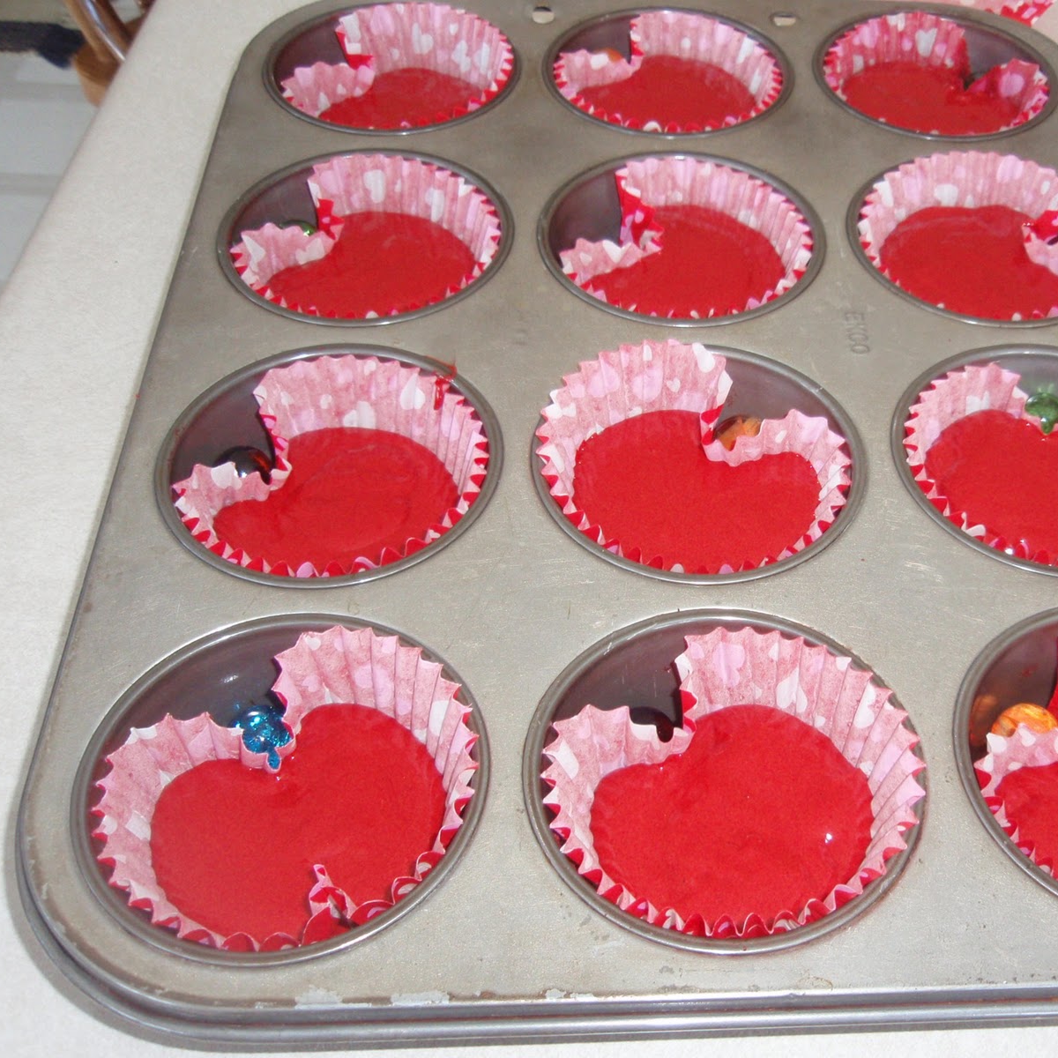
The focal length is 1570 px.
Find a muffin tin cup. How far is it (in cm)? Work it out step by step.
Pixel: (219, 696)
Endpoints: (81, 766), (488, 769)
Apparent size = √((488 − 81)² + (769 − 766)²) = 407 px
True size ≈ 7.2 cm
Depth = focal length × true size / apparent size = 1570 × 7.2 / 407 = 27.8 cm
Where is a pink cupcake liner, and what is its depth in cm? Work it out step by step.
Pixel: (743, 684)
Endpoints: (546, 797), (909, 730)
Apparent size = √((909 − 546)² + (797 − 730)²) = 369 px
True size ≈ 6.6 cm
Depth = focal length × true size / apparent size = 1570 × 6.6 / 369 = 28.1 cm
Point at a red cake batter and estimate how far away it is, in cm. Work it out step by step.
Pixel: (297, 824)
Endpoints: (159, 881), (435, 771)
Apparent size = √((435 − 159)² + (881 − 771)²) = 297 px
True size ≈ 5.2 cm
Depth = focal length × true size / apparent size = 1570 × 5.2 / 297 = 27.5 cm
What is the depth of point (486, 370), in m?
0.33
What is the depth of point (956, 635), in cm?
28.7
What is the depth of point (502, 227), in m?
0.36
